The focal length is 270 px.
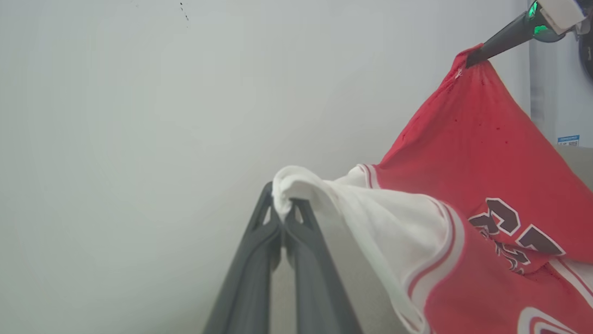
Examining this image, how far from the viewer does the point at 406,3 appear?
71.6 centimetres

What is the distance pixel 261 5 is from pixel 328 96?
0.26 meters

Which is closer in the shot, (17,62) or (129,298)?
(17,62)

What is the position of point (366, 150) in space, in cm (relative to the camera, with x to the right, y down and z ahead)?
(20.1, -4.8, 77.6)

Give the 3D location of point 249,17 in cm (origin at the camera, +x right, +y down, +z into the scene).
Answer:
(-10.3, -32.7, 58.1)

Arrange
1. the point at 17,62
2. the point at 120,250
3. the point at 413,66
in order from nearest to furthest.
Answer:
the point at 17,62 → the point at 120,250 → the point at 413,66

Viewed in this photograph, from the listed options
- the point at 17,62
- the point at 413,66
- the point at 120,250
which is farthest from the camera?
the point at 413,66

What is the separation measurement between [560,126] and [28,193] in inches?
66.51

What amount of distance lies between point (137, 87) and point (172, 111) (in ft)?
0.25

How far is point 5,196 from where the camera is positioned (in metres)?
0.49

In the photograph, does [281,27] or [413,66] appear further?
[413,66]

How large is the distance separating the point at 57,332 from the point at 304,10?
942 millimetres

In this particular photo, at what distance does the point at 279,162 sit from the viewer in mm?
682

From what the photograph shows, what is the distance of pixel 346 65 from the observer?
0.69 meters

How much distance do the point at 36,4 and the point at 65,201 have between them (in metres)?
0.37

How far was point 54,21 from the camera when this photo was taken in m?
0.46

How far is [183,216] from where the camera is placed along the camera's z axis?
62.5 centimetres

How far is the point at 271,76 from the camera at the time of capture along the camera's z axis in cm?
62.7

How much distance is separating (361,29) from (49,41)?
0.67 metres

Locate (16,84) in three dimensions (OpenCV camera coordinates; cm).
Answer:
(-50.7, -15.0, 45.8)

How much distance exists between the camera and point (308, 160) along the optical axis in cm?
71.1

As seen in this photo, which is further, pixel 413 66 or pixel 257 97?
pixel 413 66

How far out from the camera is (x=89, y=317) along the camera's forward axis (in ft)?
1.97
